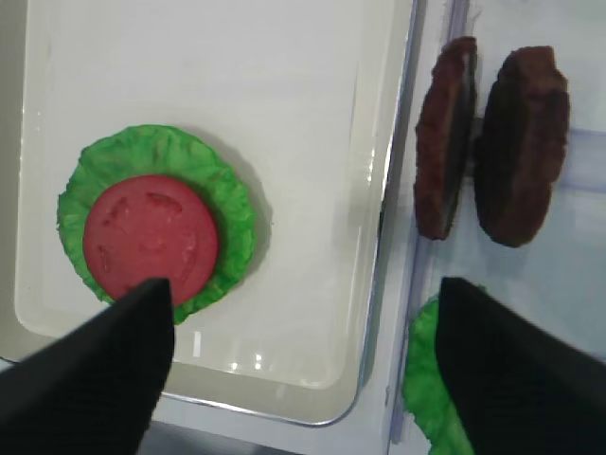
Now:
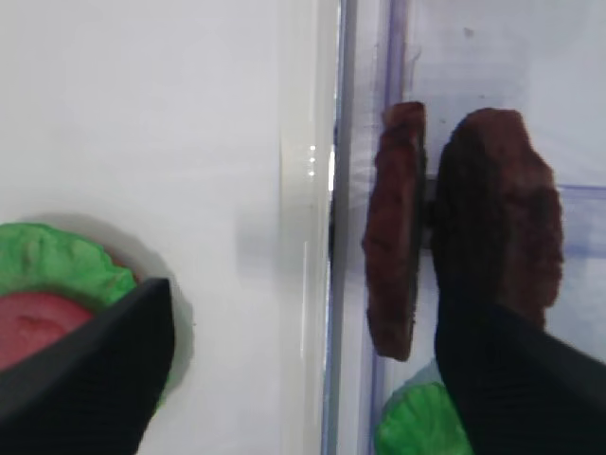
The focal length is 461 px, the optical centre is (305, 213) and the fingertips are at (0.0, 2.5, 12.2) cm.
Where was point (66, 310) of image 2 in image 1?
[182, 192]
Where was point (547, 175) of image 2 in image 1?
[562, 83]
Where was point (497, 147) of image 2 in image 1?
[529, 65]
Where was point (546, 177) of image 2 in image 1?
[561, 84]
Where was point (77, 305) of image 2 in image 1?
[190, 190]
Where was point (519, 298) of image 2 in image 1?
[529, 171]
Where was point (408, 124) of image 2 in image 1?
[461, 47]
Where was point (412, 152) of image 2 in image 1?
[462, 63]
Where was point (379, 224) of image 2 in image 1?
[430, 111]
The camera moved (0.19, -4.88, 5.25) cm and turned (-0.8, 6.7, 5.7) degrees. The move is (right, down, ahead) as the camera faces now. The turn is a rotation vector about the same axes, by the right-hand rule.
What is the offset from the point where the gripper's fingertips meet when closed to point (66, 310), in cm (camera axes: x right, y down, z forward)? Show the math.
In image 1: (182, 192)
Lens distortion: small
Corrected for the turn = (182, 192) rotated by (0.8, -6.7, -5.7) degrees = (120, 200)
Disparity in y = 200 − 310 = -110 px
Pixels from centre = 200 − 213 = -13 px
Depth = (focal length × move down − pixels from centre × move ahead) ÷ disparity = (461 × (-4.88) − (-13) × 5.25) ÷ (-110) = (-2249.68 − (-68.25)) ÷ (-110) = -2181.43 ÷ (-110) = 19.8 cm
Right of the camera ≈ -10.1 cm
Down from the camera ≈ 4.1 cm
From the fingertips = (right, down, depth) − fingertips = (-10.1, 4.1, 19.8) − (0.0, 2.5, 12.2) = (-10.1, 1.6, 7.6) cm
Between the fingers? no
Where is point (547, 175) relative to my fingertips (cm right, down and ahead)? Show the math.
In image 1: (562, 83)
Lens distortion: small
Corrected for the turn = (562, 83) rotated by (0.8, -6.7, -5.7) degrees = (483, 62)
Disparity in y = 62 − 175 = -113 px
Pixels from centre = 62 − 213 = -151 px
Depth = (focal length × move down − pixels from centre × move ahead) ÷ disparity = (461 × (-4.88) − (-151) × 5.25) ÷ (-113) = (-2249.68 − (-792.75)) ÷ (-113) = -1456.93 ÷ (-113) = 12.9 cm
Right of the camera = (x − centre x) × depth ÷ focal length = (547 − 305) × 12.9 ÷ 461 = 6.8 cm
Down from the camera = (y − centre y) × depth ÷ focal length = (175 − 213) × 12.9 ÷ 461 = -1.1 cm
From the fingertips = (right, down, depth) − fingertips = (6.8, -1.1, 12.9) − (0.0, 2.5, 12.2) = (6.8, -3.6, 0.7) cm
Between the fingers? no
